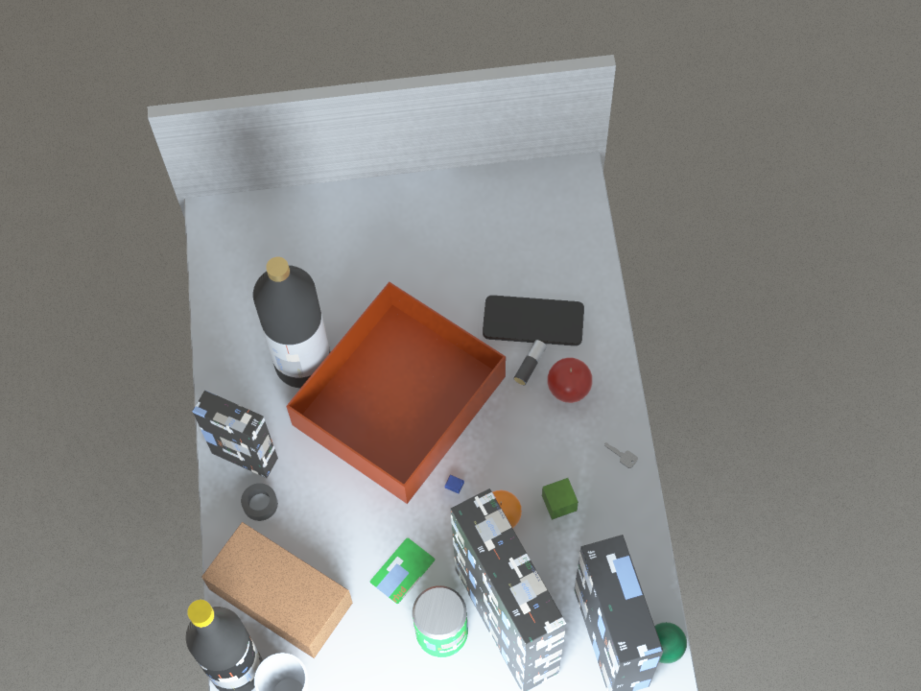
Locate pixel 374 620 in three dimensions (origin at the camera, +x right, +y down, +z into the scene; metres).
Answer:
(-0.122, 0.389, 2.216)

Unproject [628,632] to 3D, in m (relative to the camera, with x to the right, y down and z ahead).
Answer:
(0.215, 0.366, 1.995)

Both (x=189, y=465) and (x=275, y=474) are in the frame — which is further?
(x=189, y=465)

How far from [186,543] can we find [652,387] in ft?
3.204

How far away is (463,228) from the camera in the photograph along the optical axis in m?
2.481

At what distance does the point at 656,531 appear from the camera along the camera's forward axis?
7.425ft

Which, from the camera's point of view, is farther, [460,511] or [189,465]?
[189,465]

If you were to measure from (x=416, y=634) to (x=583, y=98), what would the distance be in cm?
84.9

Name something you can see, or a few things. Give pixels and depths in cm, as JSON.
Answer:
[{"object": "card", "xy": [402, 570], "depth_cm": 224.6}, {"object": "battery", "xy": [530, 362], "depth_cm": 235.8}]

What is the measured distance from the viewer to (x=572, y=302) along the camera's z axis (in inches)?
94.98

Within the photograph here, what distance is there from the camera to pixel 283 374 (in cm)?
234.2

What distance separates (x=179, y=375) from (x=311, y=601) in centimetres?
113.3

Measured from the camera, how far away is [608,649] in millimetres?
2043

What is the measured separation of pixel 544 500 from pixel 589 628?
20.6 cm

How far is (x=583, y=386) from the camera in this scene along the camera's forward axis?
7.565 ft

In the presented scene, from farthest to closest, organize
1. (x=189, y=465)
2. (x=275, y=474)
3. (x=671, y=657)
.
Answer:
(x=189, y=465), (x=275, y=474), (x=671, y=657)

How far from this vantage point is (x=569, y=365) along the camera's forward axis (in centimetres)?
231.0

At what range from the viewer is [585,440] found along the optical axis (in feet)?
7.626
